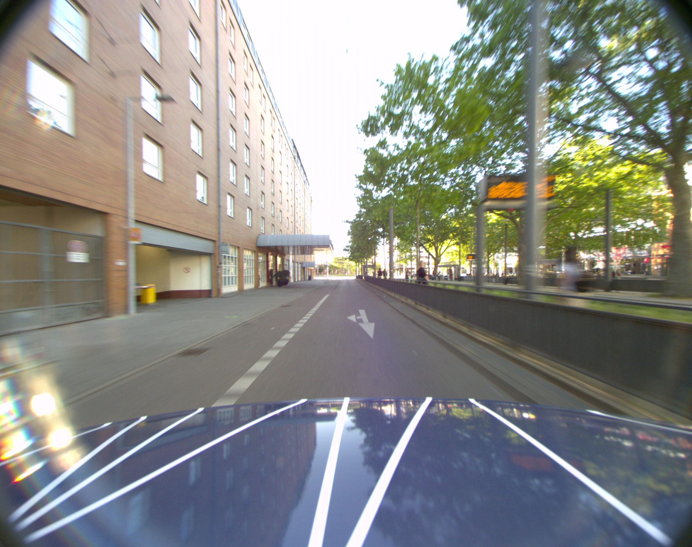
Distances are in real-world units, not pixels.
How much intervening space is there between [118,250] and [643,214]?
171 feet

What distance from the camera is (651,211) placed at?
31.8 metres

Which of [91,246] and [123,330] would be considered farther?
[91,246]

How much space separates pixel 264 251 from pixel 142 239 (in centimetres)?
1619

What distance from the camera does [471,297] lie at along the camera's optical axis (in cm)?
501

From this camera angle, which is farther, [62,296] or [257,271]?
[257,271]

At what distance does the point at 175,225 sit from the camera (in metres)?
12.5

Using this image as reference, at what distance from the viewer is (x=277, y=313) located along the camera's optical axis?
35.9 ft

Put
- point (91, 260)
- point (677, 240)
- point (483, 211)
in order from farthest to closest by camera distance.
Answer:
point (677, 240), point (91, 260), point (483, 211)

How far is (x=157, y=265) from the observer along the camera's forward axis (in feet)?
50.7

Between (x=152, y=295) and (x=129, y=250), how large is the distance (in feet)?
13.1

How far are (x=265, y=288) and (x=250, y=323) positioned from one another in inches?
728

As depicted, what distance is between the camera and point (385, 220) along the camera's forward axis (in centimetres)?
2040

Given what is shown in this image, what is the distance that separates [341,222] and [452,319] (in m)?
16.4

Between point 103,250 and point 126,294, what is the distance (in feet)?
5.99

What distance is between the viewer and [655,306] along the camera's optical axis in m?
9.71

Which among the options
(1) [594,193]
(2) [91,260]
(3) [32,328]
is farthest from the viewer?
(1) [594,193]

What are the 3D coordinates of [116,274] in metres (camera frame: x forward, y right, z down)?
(9.28, -8.83, -0.07)

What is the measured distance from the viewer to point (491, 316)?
434 cm

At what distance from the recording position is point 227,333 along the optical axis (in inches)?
288

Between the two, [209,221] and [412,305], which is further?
[209,221]

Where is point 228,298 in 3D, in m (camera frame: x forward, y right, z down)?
(17.05, -8.32, 1.55)

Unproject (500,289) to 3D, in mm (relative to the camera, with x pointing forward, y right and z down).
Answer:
(19461, 12229, 1094)
